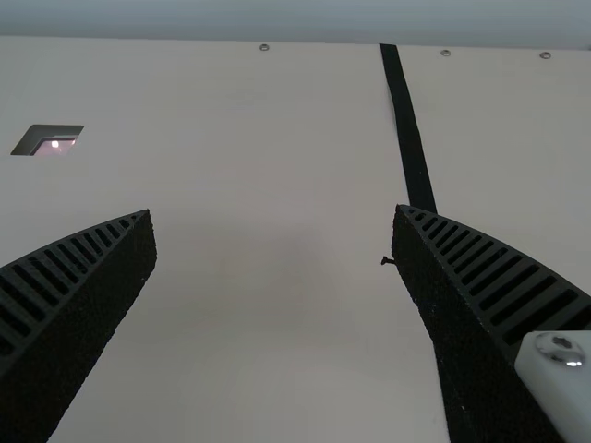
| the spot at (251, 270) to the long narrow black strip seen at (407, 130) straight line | 23.9 cm |
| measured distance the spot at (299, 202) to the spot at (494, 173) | 20.2 cm |
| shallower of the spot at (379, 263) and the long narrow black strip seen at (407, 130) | the spot at (379, 263) |
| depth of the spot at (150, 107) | 42.9 cm |
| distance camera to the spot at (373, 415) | 23.7 cm |
